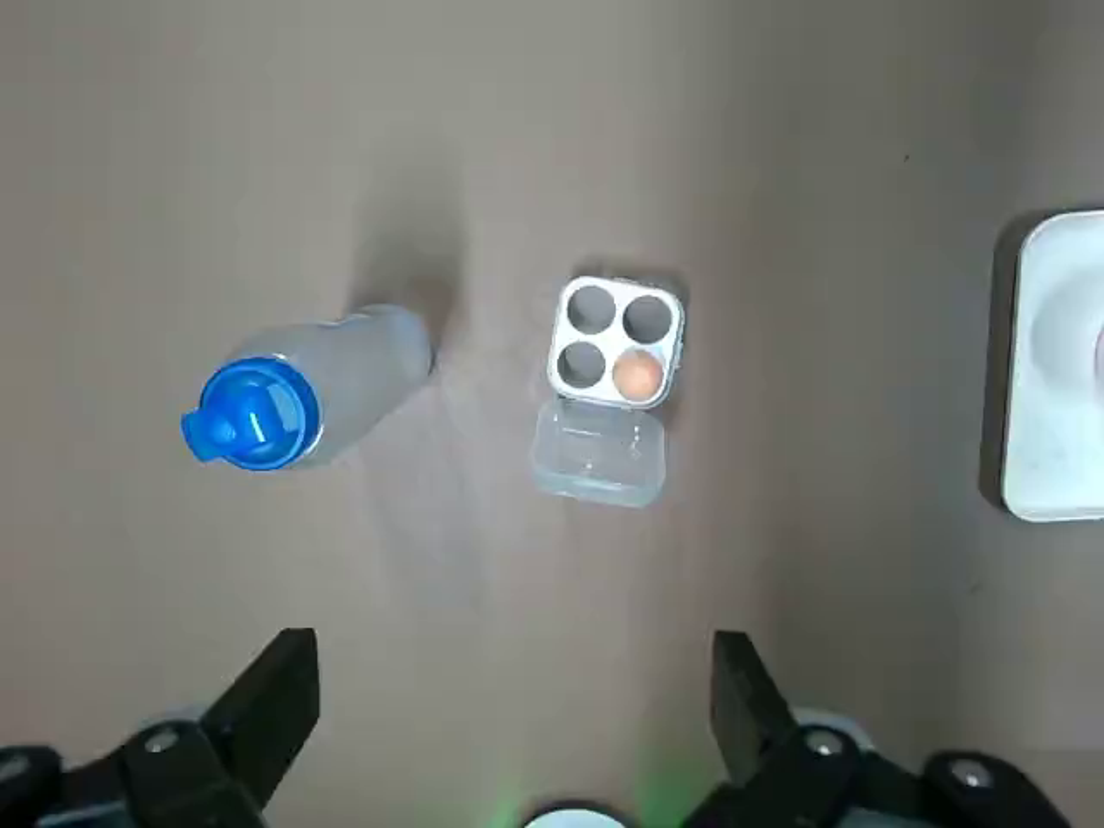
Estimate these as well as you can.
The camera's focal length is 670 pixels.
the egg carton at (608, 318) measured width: 10.7 cm
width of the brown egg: 4.0 cm
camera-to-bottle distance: 36.9 cm
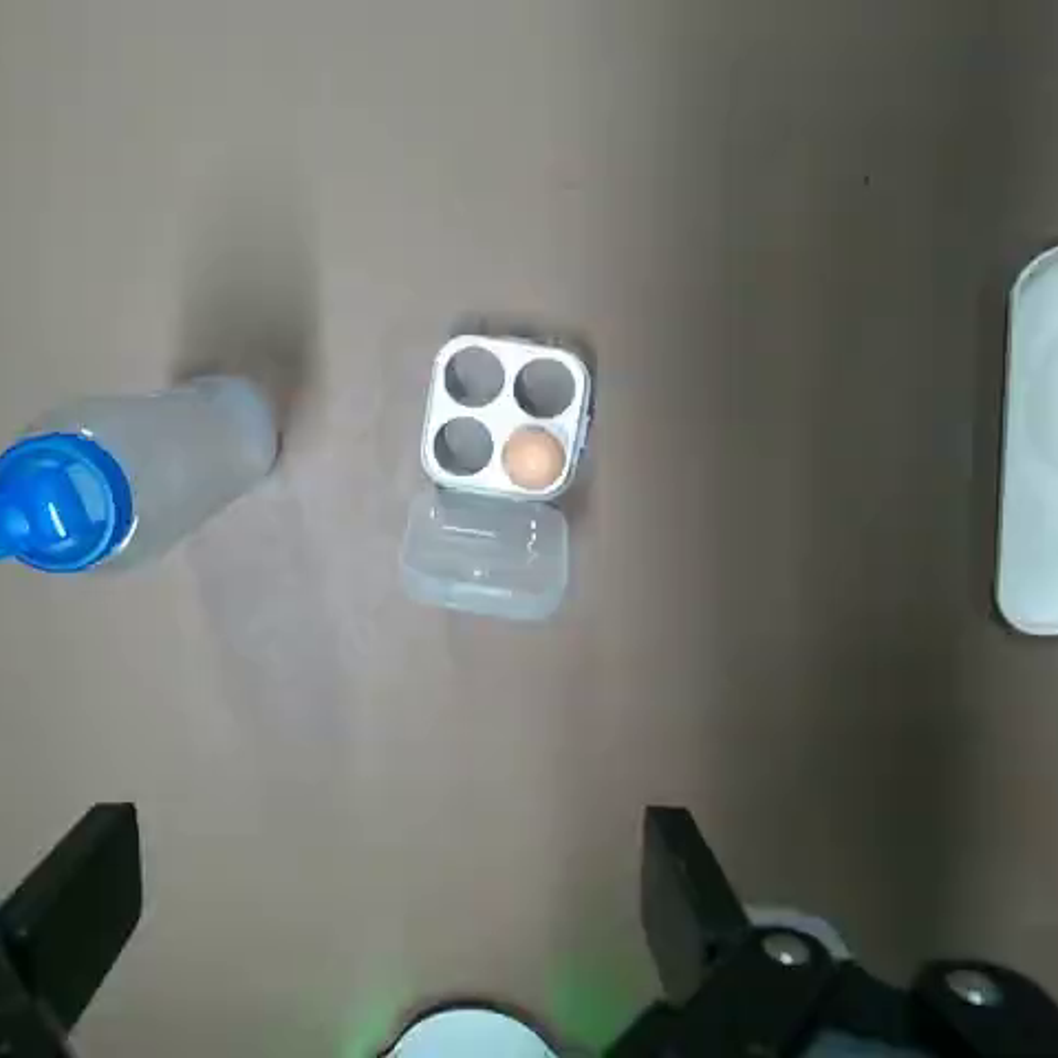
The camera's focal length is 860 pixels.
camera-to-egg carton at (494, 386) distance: 58.0 cm
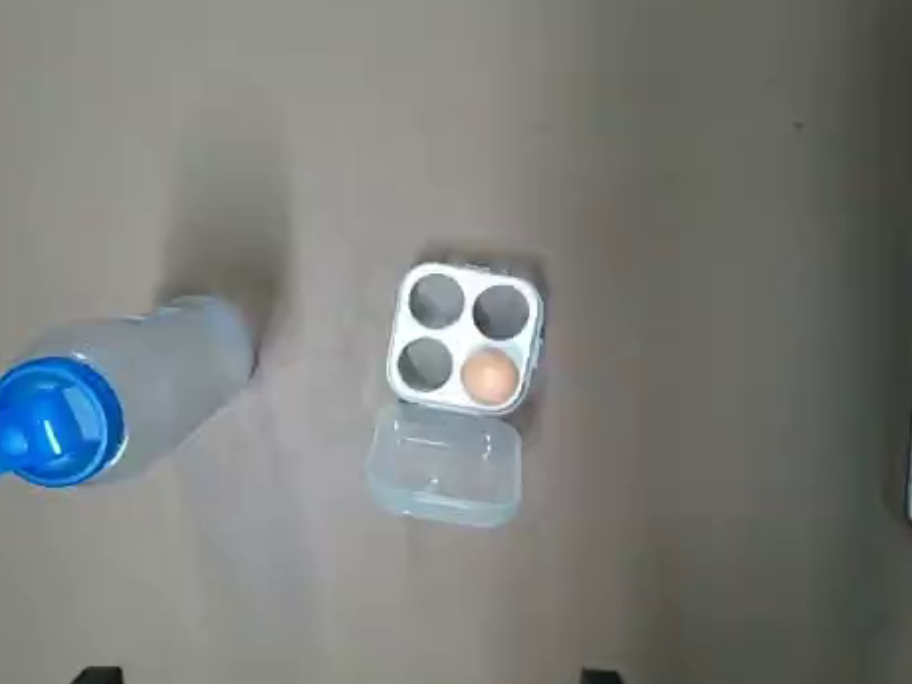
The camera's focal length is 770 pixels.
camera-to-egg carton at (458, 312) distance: 56.8 cm
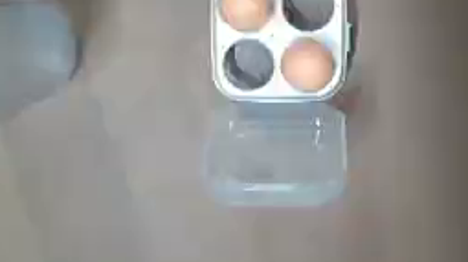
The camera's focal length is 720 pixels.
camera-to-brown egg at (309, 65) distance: 54.3 cm
